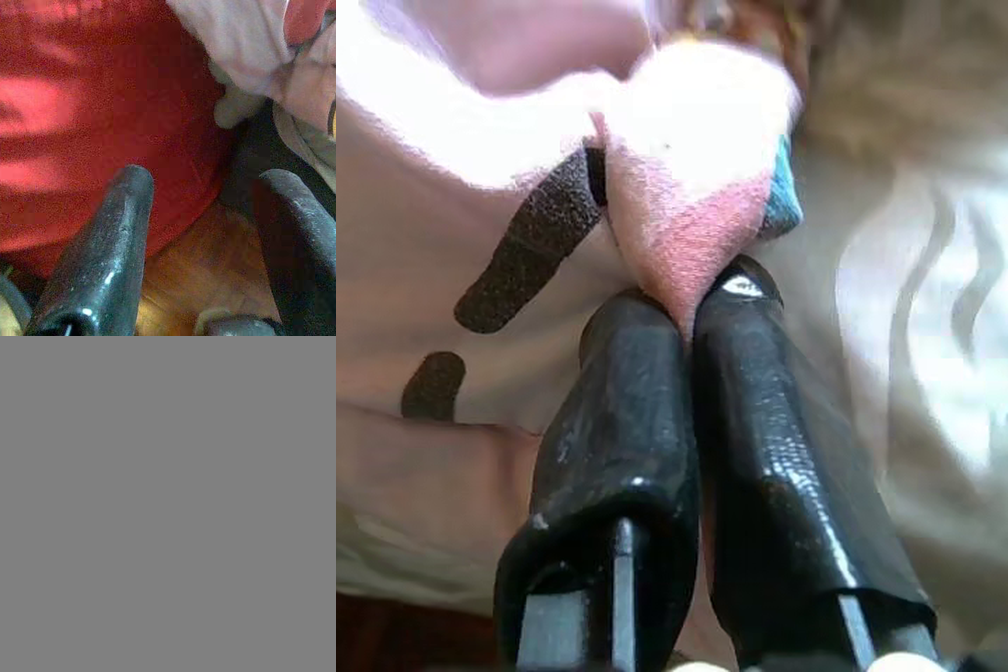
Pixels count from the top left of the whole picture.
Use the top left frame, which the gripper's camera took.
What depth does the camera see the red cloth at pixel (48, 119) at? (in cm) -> approximately 19.3cm
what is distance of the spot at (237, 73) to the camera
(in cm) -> approximately 23.5cm
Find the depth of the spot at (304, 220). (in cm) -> approximately 6.5cm
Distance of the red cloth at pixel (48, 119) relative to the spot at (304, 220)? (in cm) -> approximately 17.7cm
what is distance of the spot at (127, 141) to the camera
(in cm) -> approximately 28.4cm
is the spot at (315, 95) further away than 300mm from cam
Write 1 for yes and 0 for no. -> 0
